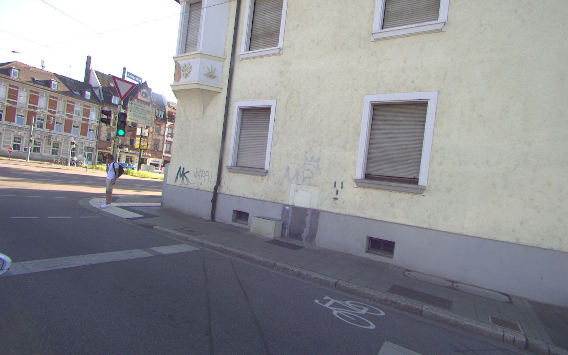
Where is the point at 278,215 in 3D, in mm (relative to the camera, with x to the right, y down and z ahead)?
(-193, 769, 7815)

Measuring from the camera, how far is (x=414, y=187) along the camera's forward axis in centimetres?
606

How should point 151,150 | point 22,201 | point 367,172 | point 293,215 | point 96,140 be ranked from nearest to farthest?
point 367,172 < point 293,215 < point 22,201 < point 96,140 < point 151,150

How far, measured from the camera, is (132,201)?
1165cm

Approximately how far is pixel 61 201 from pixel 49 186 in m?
4.73

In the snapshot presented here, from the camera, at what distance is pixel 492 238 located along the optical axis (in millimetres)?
5458

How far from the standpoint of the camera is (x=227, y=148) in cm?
899

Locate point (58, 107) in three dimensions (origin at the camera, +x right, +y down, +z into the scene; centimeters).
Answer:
(-3810, -1258, 4902)

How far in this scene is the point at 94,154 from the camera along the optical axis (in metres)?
54.3

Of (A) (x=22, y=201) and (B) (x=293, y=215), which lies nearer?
(B) (x=293, y=215)

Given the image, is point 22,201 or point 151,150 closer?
point 22,201

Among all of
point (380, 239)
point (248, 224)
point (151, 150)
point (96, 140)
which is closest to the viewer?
point (380, 239)

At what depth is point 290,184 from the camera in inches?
306

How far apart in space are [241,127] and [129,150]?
5782 centimetres

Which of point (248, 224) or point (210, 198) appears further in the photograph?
point (210, 198)

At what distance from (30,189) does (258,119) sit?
9.97 m

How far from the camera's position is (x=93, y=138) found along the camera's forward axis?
5402 cm

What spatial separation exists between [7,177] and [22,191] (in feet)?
17.7

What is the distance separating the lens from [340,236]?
6.91 m

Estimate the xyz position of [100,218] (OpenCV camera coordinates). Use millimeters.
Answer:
(-4966, 863, 7845)

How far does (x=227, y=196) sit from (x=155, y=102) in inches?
2619

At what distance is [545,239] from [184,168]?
30.7 feet

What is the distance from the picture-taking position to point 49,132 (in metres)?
48.0
